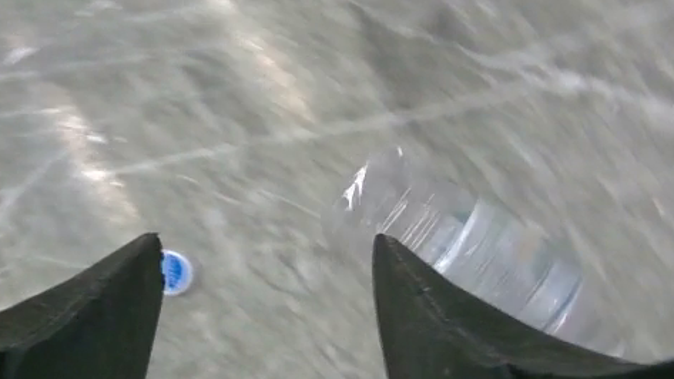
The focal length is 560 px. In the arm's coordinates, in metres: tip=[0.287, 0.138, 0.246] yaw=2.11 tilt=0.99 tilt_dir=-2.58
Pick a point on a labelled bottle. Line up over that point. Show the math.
Labelled bottle: pixel (489, 252)
Spot straight below the gripper: (294, 245)
Offset right in the image ≈ 0.132 m
Offset up in the image ≈ -0.004 m
Image right, in the arm's axes = (cos(yaw), sin(yaw)) = (cos(2.11), sin(2.11)) = (-0.513, 0.858)
Image up, in the arm's axes = (-sin(yaw), cos(yaw)) = (-0.858, -0.513)
Move = offset right × image right + offset up × image up = 0.132 × (-0.513, 0.858) + (-0.004) × (-0.858, -0.513) = (-0.064, 0.115) m
Goal = tip + move = (0.287, 0.138) + (-0.064, 0.115) = (0.223, 0.253) m
Distance to move = √((-0.064)² + 0.115²) = 0.132 m
Lined up to begin with (within 0.02 m)? 0.132 ≥ 0.02, so no
